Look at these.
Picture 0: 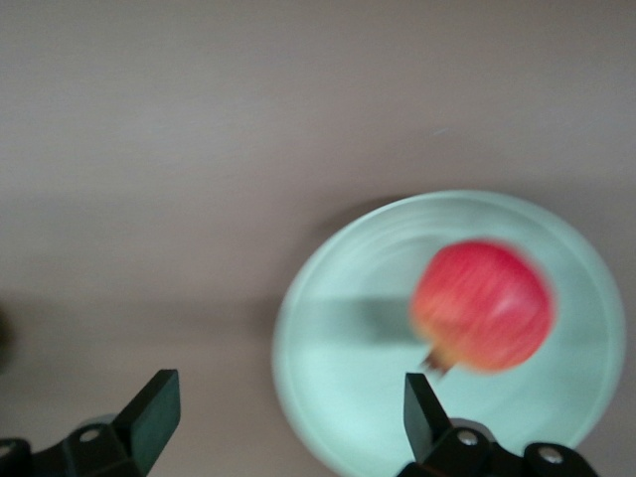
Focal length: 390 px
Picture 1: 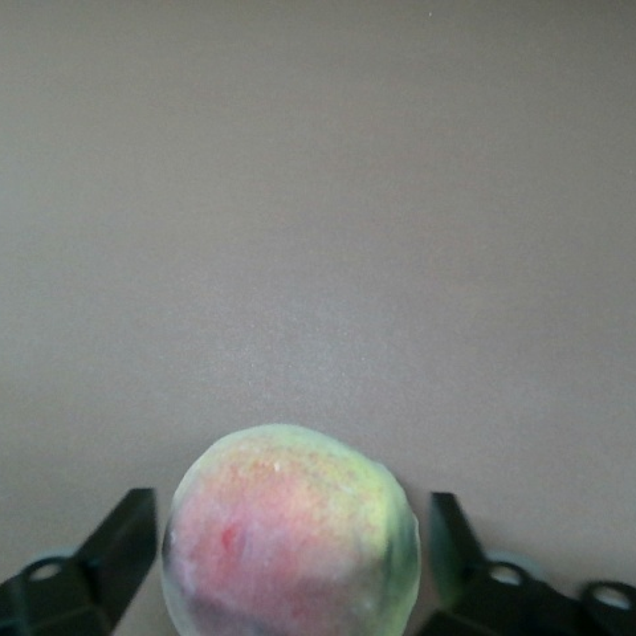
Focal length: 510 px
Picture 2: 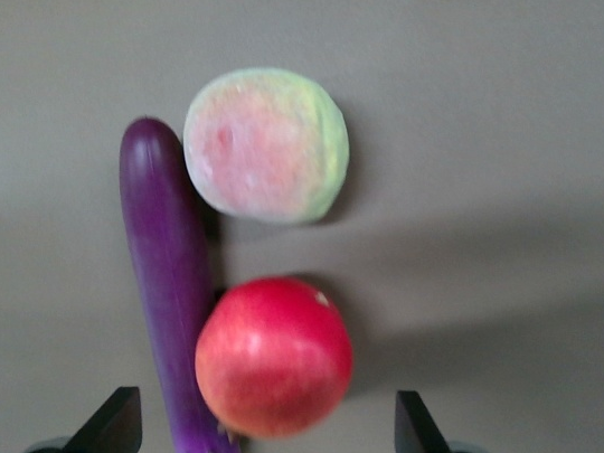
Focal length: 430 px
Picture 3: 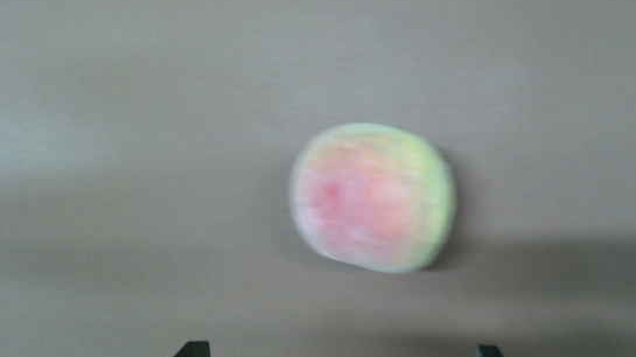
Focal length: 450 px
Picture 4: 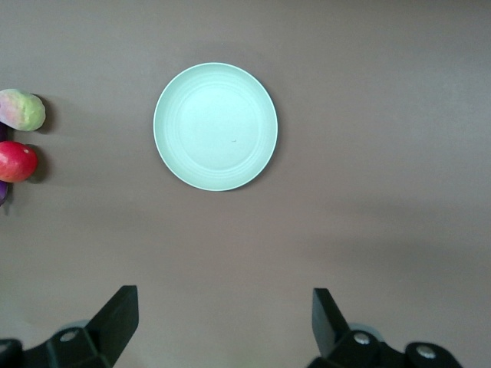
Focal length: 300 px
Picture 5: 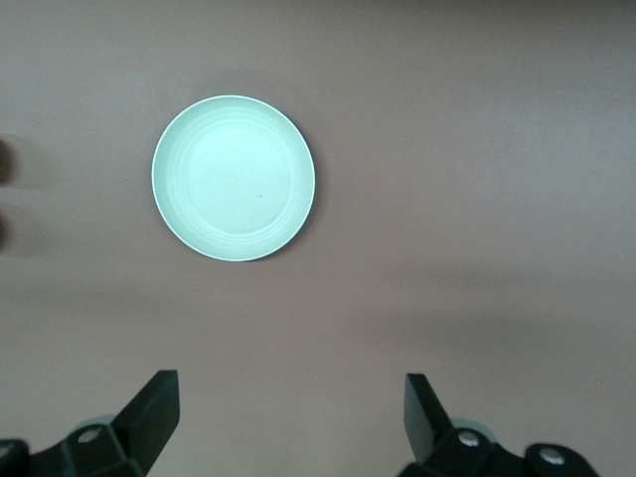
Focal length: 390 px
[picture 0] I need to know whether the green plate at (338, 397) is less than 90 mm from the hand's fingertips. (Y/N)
N

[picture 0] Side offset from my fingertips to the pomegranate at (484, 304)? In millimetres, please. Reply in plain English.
Roughly 99 mm to the right.

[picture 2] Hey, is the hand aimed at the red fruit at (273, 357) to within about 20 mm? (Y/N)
Y

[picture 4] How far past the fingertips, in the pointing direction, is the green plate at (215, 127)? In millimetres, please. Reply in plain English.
Roughly 402 mm.

